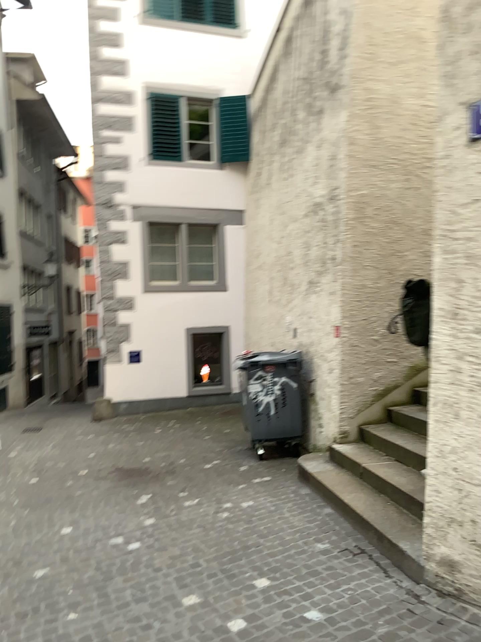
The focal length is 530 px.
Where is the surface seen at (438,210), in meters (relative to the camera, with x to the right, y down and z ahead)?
(1.16, -0.64, 3.14)

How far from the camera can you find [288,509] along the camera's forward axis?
468 centimetres

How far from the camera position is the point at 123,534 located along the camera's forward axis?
4465 mm

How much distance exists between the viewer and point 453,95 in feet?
10.2

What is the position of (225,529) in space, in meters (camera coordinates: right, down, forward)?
(-0.13, 1.72, 4.36)

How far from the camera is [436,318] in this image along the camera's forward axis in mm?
3143

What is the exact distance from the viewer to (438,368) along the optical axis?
3.15 m

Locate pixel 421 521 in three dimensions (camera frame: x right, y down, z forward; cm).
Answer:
(127, 143, 376)

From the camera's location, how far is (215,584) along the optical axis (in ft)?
11.4

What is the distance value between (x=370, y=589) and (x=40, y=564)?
8.09ft

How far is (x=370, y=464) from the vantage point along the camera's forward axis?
4895 millimetres

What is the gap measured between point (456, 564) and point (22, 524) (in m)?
3.82

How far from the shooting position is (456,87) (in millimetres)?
3104

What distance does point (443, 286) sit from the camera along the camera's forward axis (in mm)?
3115

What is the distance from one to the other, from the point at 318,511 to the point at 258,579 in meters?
1.23
